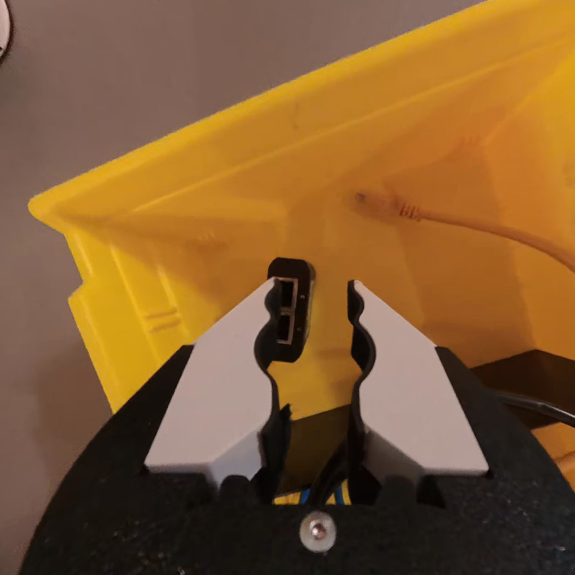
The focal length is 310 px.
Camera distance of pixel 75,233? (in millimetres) 126
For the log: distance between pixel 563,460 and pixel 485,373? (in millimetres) 67
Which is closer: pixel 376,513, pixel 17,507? pixel 376,513
